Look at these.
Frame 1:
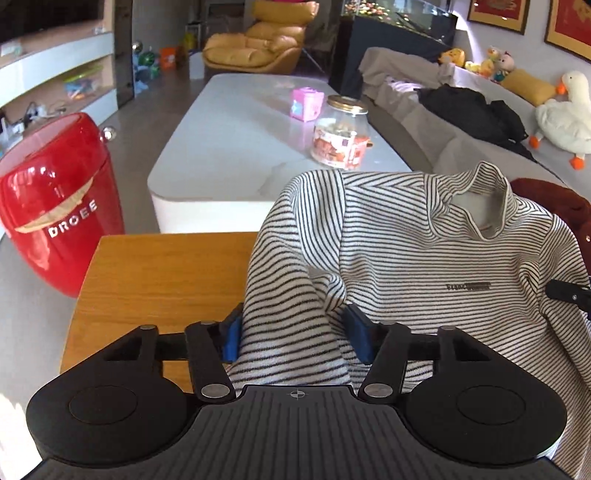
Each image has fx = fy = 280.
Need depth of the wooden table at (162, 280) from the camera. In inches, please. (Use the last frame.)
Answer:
Around 7.5 inches
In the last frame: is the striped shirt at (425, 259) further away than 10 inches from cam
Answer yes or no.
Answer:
No
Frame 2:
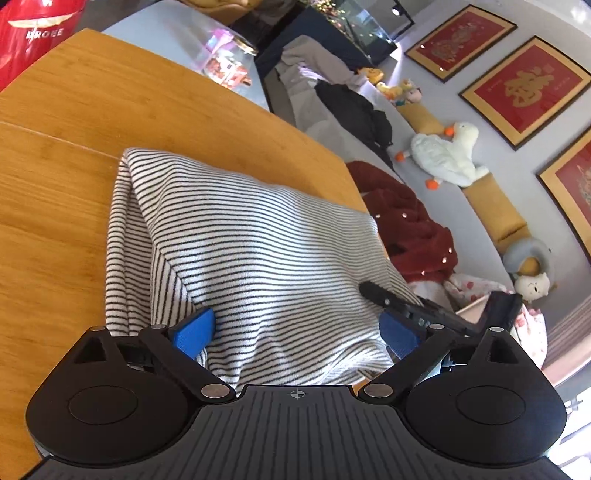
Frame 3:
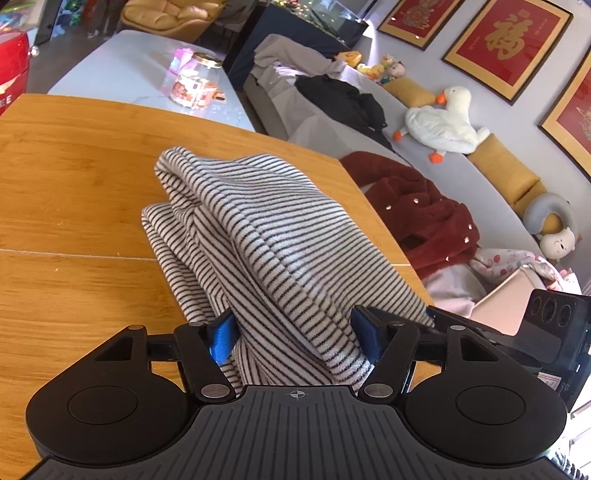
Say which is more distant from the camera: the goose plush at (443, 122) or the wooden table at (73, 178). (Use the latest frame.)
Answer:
The goose plush
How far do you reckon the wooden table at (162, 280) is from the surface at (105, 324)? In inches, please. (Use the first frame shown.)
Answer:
Around 2.2 inches
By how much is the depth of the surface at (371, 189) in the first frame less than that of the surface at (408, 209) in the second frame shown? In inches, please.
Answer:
31.1 inches
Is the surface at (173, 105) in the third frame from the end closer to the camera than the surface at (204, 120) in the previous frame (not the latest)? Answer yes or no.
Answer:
No
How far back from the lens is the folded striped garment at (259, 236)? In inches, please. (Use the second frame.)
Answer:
Around 6.9 inches
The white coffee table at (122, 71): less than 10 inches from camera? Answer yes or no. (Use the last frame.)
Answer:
No
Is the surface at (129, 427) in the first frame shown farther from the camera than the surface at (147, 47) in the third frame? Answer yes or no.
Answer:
No
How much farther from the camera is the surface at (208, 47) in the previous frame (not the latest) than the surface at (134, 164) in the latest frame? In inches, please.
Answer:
22.1 inches
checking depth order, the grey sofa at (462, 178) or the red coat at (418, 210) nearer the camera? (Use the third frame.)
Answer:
The red coat
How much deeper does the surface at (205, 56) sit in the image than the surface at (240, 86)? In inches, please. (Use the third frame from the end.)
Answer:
Around 29.1 inches
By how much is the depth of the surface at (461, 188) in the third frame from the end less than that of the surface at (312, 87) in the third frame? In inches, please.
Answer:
47.4 inches
